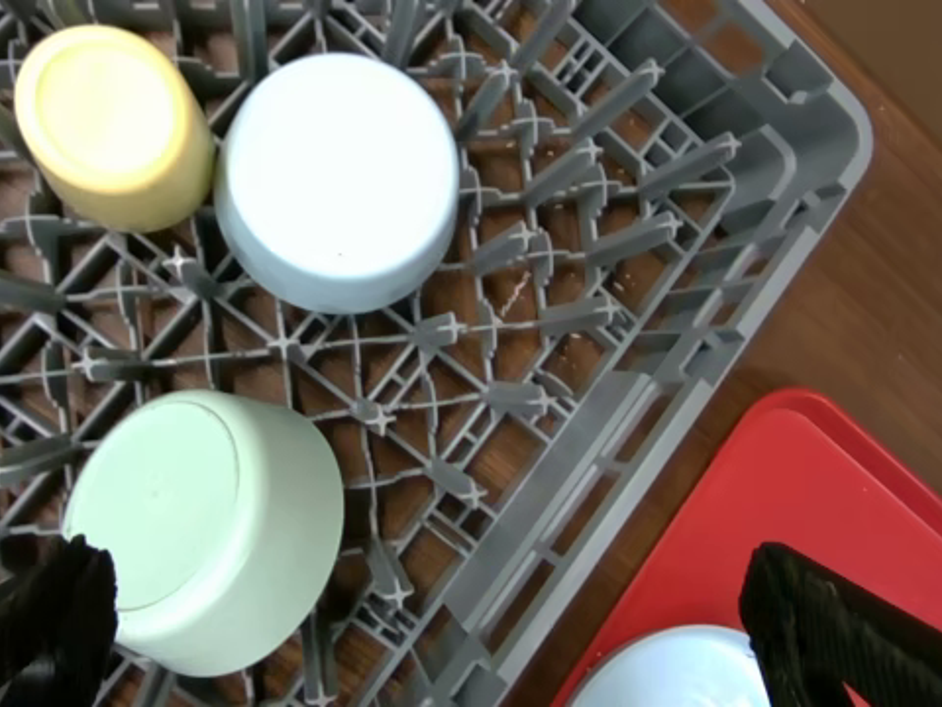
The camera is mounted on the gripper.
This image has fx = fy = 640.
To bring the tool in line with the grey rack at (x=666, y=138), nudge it right.
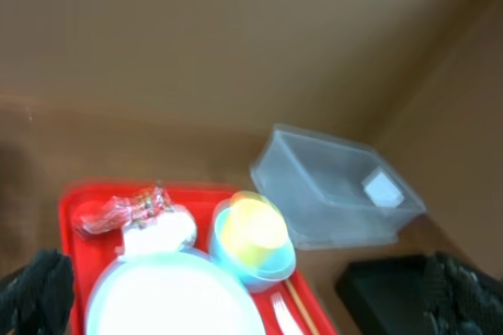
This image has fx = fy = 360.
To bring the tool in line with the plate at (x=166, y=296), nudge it left.
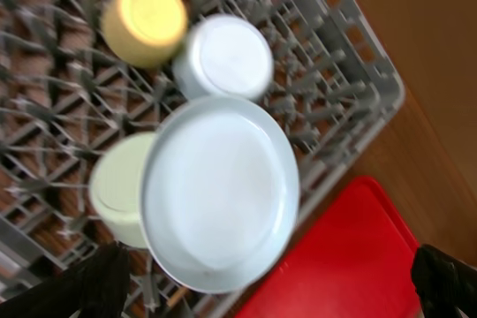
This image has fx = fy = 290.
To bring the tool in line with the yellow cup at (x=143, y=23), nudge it left.
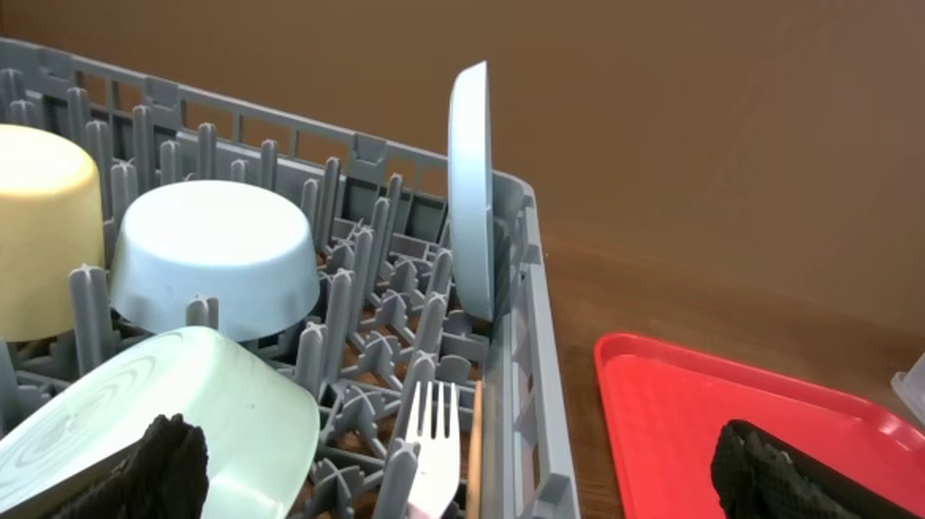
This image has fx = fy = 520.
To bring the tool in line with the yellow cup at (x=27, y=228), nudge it left.
